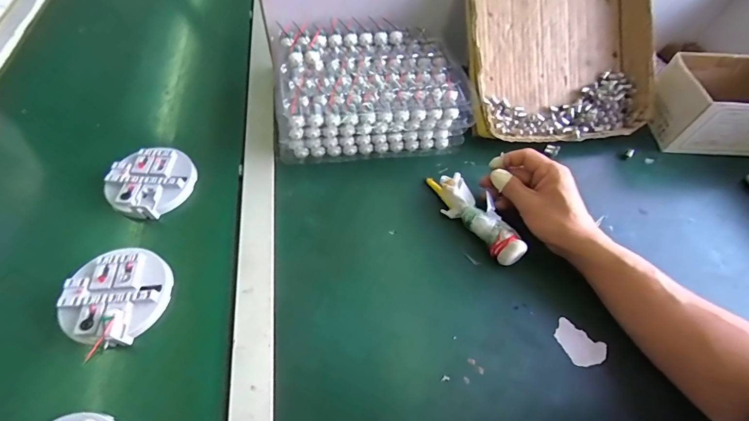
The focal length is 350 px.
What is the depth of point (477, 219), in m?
0.424
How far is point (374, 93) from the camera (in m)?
0.470
